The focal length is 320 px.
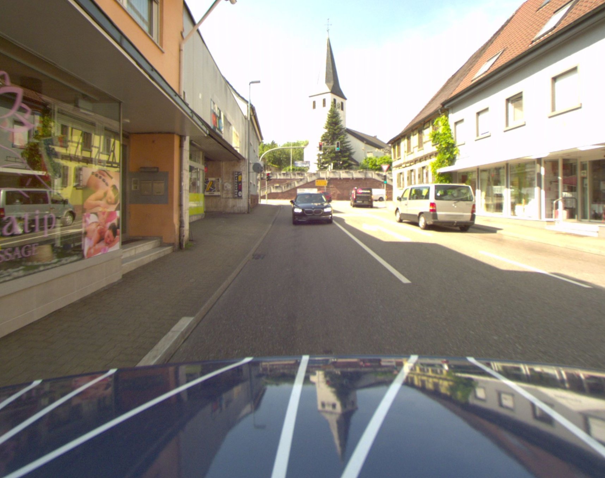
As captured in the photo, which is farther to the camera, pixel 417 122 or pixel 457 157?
pixel 417 122

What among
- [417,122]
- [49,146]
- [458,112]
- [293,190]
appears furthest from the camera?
[293,190]

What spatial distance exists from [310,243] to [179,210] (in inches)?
173

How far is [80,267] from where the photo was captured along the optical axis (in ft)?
14.1

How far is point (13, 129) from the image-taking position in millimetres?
4315

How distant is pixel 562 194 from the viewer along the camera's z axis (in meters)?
11.8

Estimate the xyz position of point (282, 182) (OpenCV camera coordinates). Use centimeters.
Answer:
(-377, -1058, 5831)

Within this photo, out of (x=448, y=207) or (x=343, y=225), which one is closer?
(x=448, y=207)

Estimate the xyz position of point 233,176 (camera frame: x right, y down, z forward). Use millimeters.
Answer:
(-4075, -3739, 18647)

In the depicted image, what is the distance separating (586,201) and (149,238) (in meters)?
14.8

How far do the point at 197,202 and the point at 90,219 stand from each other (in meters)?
9.89

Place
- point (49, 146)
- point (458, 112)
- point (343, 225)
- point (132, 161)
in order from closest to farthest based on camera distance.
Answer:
1. point (49, 146)
2. point (132, 161)
3. point (343, 225)
4. point (458, 112)

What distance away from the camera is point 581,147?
30.0 ft

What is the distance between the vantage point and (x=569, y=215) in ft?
39.4

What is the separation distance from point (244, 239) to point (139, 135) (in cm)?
485

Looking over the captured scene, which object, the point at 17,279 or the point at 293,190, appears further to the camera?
the point at 293,190

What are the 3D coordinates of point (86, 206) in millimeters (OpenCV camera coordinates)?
(-2908, -449, 4326)

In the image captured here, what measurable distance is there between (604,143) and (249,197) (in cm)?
1565

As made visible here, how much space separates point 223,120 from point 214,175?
21.7 feet

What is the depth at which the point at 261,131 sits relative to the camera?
26168 mm

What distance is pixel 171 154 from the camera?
712 cm

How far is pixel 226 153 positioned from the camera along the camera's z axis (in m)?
15.6

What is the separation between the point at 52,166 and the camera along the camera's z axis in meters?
5.44
